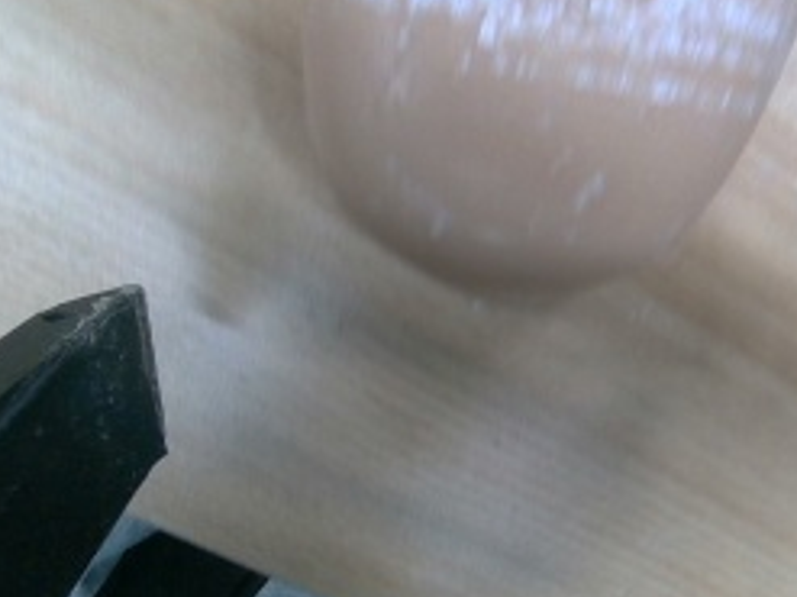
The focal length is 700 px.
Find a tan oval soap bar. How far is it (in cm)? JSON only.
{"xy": [546, 37], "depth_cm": 7.3}
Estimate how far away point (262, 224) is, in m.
0.106
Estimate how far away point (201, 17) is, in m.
0.095
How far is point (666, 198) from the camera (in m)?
0.083
